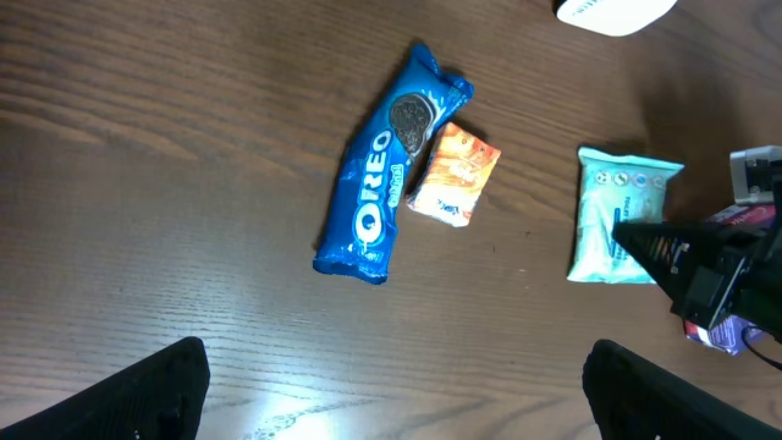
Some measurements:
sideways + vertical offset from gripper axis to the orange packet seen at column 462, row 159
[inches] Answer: The in-plane displacement from the gripper axis to the orange packet seen at column 462, row 159 amounts to 2.1 inches to the right and 0.9 inches down.
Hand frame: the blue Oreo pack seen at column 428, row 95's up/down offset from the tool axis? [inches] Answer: I'd say 1.0 inches up.
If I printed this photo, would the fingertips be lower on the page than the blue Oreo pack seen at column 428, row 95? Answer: Yes.
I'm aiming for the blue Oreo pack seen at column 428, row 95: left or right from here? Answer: My answer: right.
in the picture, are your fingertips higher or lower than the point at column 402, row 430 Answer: In the picture, the fingertips appear higher than the point at column 402, row 430.
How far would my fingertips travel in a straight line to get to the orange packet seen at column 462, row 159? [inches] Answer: Something like 9.5 inches.
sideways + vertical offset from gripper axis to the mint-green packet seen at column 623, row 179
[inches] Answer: It's 8.4 inches to the right and 2.2 inches down in the gripper's frame.
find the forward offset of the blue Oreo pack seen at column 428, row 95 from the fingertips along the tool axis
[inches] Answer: It's 9.7 inches.
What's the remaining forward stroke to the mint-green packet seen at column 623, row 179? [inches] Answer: 11.0 inches or so.
